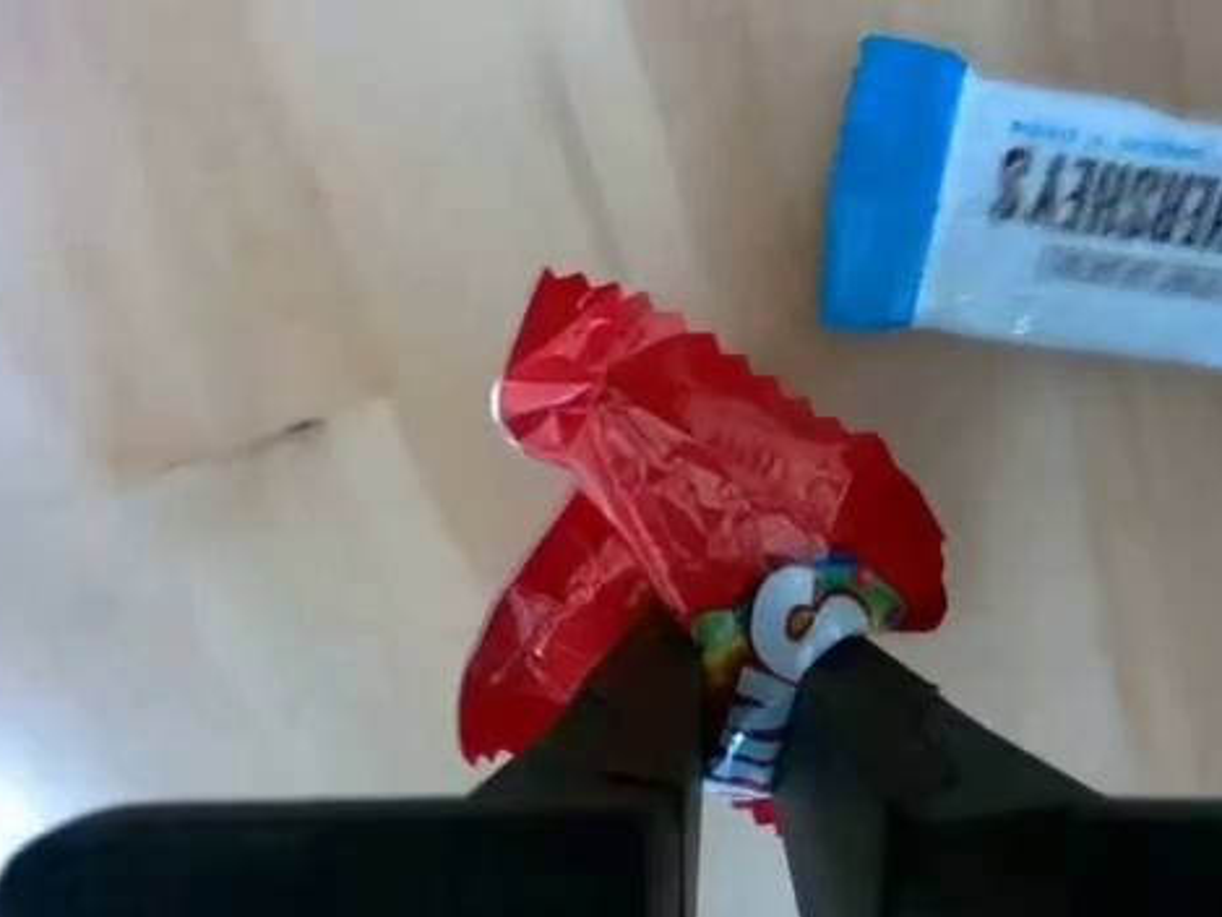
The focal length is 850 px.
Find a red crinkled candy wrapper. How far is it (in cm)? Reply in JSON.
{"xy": [733, 485], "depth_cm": 8.5}
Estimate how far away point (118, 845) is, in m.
0.035
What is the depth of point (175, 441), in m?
0.115
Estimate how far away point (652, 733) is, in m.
0.067
